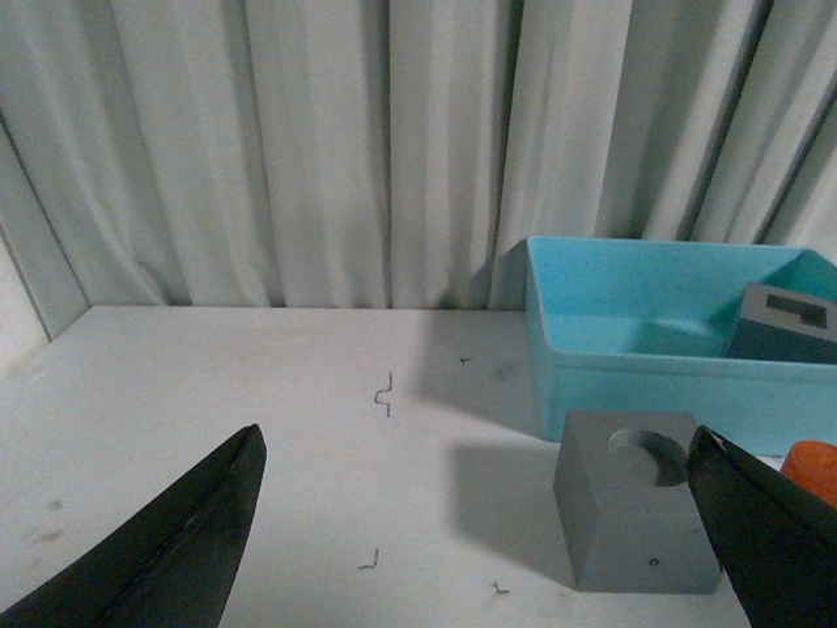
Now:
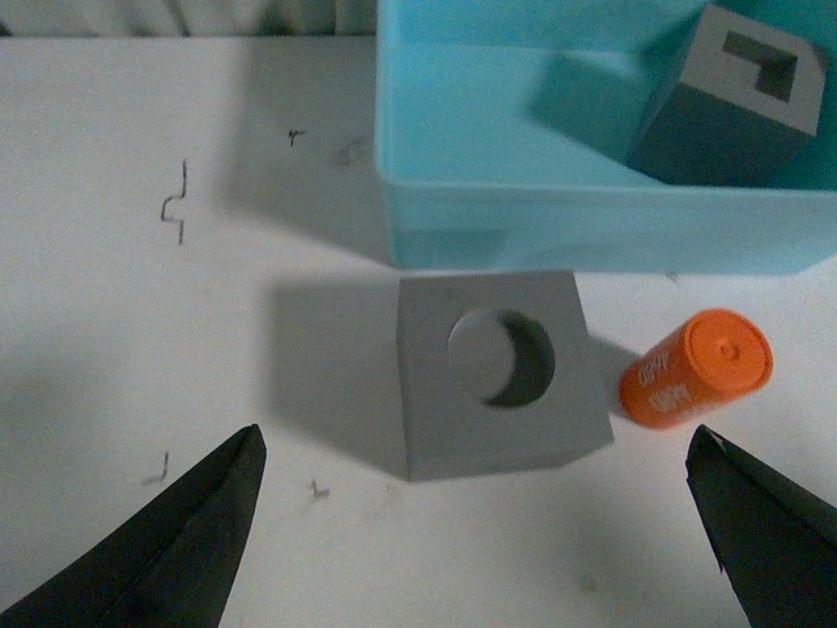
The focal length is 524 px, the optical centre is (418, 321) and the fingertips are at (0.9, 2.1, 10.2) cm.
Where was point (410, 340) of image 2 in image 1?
[581, 441]
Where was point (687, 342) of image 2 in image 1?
[795, 459]
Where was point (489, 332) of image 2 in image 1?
[635, 451]
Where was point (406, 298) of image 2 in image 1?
[571, 422]
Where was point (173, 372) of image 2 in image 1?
[382, 495]
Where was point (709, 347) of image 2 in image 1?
[815, 462]
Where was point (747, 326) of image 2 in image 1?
out of view
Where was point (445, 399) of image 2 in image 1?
[613, 477]
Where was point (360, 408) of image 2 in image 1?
[529, 532]
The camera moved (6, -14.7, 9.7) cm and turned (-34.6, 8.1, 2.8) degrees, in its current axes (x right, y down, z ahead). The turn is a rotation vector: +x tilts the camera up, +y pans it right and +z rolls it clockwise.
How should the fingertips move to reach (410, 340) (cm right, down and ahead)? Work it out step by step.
Same point in image 1: (581, 441)
Lens distortion: small
Corrected for the turn = (581, 441) rotated by (34.6, -8.1, -2.8) degrees = (505, 107)
Disparity in y = 107 - 340 = -233 px
Pixels from centre = 107 - 321 = -214 px
Depth = (focal length * move down - pixels from centre * move ahead) / disparity = (524 * (-14.7) - (-214) * 9.7) / (-233) = (-7702.8 - (-2075.8)) / (-233) = -5627 / (-233) = 24.2 cm
Right of the camera = (x - centre x) * depth / focal length = (410 - 418) * 24.2 / 524 = -0.4 cm
Down from the camera = (y - centre y) * depth / focal length = (340 - 321) * 24.2 / 524 = 0.9 cm
Offset = (right, down, depth) - fingertips = (-0.4, 0.9, 24.2) - (0.9, 2.1, 10.2) = (-1.3, -1.2, 14.0) cm
If I closed now, would that point be between the fingertips? no
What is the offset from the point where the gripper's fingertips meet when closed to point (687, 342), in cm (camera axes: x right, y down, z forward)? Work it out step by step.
Same point in image 1: (795, 459)
Lens distortion: small
Corrected for the turn = (795, 459) rotated by (34.6, -8.1, -2.8) degrees = (701, 117)
Disparity in y = 117 - 342 = -225 px
Pixels from centre = 117 - 321 = -204 px
Depth = (focal length * move down - pixels from centre * move ahead) / disparity = (524 * (-14.7) - (-204) * 9.7) / (-225) = (-7702.8 - (-1978.8)) / (-225) = -5724 / (-225) = 25.4 cm
Right of the camera: about 13.2 cm
Down from the camera: about 1.0 cm
Offset = (right, down, depth) - fingertips = (13.2, 1.0, 25.4) - (0.9, 2.1, 10.2) = (12.3, -1.1, 15.2) cm
If I closed now, would that point be between the fingertips? no
